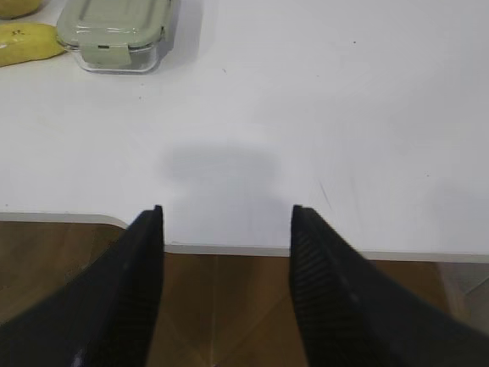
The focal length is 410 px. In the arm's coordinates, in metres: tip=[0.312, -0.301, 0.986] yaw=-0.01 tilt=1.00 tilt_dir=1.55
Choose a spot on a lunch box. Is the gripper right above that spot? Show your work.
Lunch box: at (118, 12)
Where the gripper would land: (219, 340)
Error right in the picture ~ -0.094 m
Error up in the picture ~ 0.279 m
Picture right, in the arm's axes = (cos(yaw), sin(yaw)) = (cos(-0.01), sin(-0.01)) = (1.000, -0.010)
Picture up, in the arm's axes = (-sin(yaw), cos(yaw)) = (0.010, 1.000)
Move = error right * picture right + error up * picture up = -0.094 * (1.000, -0.010) + 0.279 * (0.010, 1.000) = (-0.091, 0.280) m
Goal = tip + move = (0.312, -0.301) + (-0.091, 0.280) = (0.221, -0.021) m
Length of the move = sqrt((-0.091)**2 + 0.280**2) = 0.294 m
Lined up (within 0.02 m)? 0.294 >= 0.02, so no
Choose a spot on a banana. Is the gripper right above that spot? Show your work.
Banana: at (2, 47)
Where the gripper would land: (219, 340)
Error right in the picture ~ -0.218 m
Error up in the picture ~ 0.278 m
Picture right, in the arm's axes = (cos(yaw), sin(yaw)) = (cos(-0.01), sin(-0.01)) = (1.000, -0.010)
Picture up, in the arm's axes = (-sin(yaw), cos(yaw)) = (0.010, 1.000)
Move = error right * picture right + error up * picture up = -0.218 * (1.000, -0.010) + 0.278 * (0.010, 1.000) = (-0.215, 0.280) m
Goal = tip + move = (0.312, -0.301) + (-0.215, 0.280) = (0.097, -0.021) m
Length of the move = sqrt((-0.215)**2 + 0.280**2) = 0.353 m
Lined up (within 0.02 m)? 0.353 >= 0.02, so no
